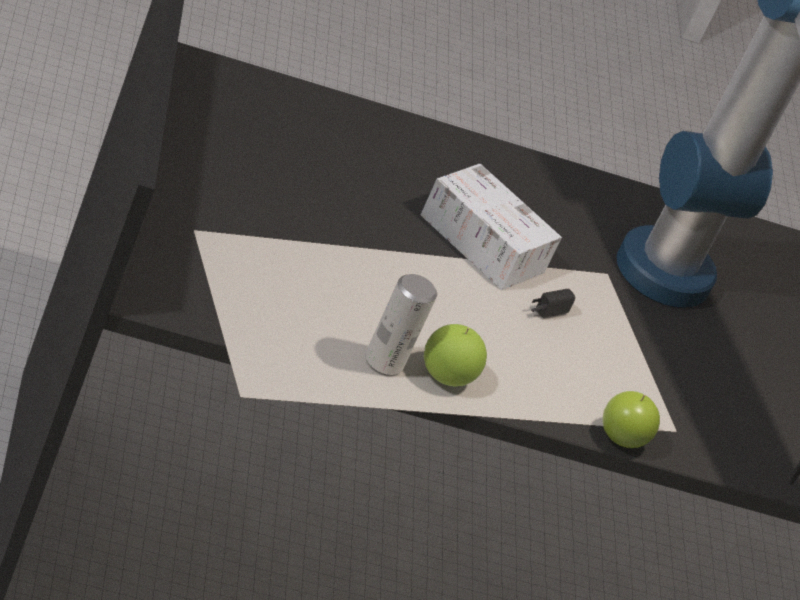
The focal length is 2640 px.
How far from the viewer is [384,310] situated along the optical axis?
334.3 centimetres

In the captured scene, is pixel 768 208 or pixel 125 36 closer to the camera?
pixel 125 36

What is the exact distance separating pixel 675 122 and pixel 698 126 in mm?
53

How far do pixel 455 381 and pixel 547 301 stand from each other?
0.25 m

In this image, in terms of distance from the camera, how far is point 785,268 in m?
3.87

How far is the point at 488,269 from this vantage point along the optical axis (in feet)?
11.81

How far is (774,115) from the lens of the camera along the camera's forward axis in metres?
3.54

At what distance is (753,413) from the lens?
3.58m

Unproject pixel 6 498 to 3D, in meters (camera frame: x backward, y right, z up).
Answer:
(-3.779, -0.563, -0.284)

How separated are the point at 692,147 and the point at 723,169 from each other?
5.2cm

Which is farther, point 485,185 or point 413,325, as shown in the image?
point 485,185

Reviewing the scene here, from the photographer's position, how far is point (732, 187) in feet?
11.79

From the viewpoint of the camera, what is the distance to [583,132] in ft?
17.32

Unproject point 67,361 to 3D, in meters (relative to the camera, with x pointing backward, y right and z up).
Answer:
(-3.420, -0.431, -0.080)

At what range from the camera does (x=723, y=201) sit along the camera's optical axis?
11.822ft

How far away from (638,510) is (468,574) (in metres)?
0.40

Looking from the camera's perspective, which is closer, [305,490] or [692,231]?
[692,231]
